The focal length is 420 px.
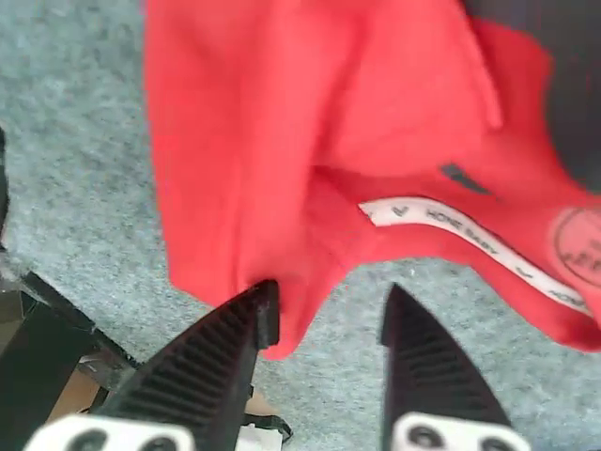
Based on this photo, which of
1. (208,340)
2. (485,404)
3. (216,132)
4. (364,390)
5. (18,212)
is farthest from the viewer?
(364,390)

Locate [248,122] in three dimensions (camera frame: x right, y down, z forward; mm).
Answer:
(-17, -29, 120)

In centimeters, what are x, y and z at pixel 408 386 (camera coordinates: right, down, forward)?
(2.1, 3.3, 8.8)

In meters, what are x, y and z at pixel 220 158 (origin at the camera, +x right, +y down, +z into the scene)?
(-0.029, -0.022, 0.135)

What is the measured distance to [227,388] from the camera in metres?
0.09

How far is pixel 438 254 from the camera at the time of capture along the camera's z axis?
6.12 inches

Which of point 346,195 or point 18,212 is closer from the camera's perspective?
point 346,195

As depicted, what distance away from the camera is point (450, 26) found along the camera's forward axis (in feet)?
0.32

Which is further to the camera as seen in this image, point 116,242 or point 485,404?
point 116,242

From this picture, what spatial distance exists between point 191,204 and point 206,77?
0.05 metres

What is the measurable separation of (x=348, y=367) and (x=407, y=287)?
0.07 m

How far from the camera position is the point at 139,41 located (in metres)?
0.12

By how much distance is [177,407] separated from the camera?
0.09 m

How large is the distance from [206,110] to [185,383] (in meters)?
0.08

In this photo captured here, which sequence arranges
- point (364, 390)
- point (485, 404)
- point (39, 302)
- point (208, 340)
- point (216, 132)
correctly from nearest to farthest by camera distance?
point (485, 404) < point (208, 340) < point (216, 132) < point (39, 302) < point (364, 390)

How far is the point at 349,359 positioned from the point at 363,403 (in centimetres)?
4.7

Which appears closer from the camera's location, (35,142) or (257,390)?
(35,142)

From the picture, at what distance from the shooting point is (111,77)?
0.12m

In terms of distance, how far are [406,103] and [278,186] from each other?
43 mm

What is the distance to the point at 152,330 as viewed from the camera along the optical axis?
0.22 meters

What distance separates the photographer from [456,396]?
0.09 metres

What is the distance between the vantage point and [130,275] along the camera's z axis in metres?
0.19

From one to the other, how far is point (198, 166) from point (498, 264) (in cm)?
10.4
